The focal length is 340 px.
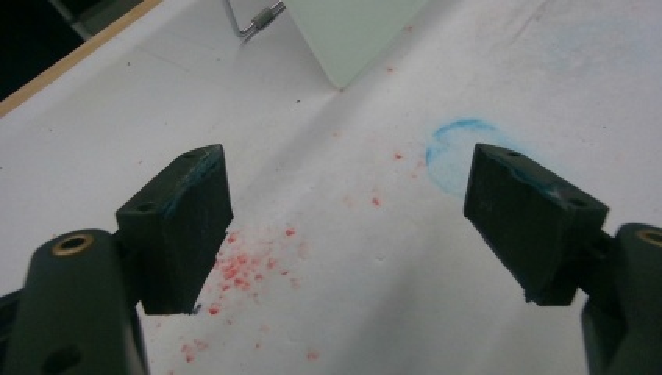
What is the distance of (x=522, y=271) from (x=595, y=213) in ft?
0.076

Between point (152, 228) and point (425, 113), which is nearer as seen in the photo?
point (152, 228)

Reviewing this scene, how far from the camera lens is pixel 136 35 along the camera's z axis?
1.135 feet

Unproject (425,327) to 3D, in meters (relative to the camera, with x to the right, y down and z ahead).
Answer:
(0.036, 0.054, 0.131)

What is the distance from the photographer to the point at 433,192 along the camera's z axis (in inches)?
6.37

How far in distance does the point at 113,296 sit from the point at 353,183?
13.1 centimetres

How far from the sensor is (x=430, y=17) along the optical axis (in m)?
0.237

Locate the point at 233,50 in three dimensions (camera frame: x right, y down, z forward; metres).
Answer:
(-0.081, -0.114, 0.281)

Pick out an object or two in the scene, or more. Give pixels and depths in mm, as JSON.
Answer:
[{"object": "metal prop", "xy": [253, 21], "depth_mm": 286}]

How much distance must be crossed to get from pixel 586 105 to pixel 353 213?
127 mm

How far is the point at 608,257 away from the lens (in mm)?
72

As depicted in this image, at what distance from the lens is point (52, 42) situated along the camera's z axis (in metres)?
1.283

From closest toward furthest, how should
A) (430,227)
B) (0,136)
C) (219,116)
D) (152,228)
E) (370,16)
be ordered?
(152,228) < (430,227) < (370,16) < (219,116) < (0,136)

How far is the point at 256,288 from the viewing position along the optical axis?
158mm

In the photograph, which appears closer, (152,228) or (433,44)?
(152,228)

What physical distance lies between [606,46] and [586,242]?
0.547 ft

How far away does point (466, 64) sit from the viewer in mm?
203

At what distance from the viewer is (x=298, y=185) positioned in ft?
0.610
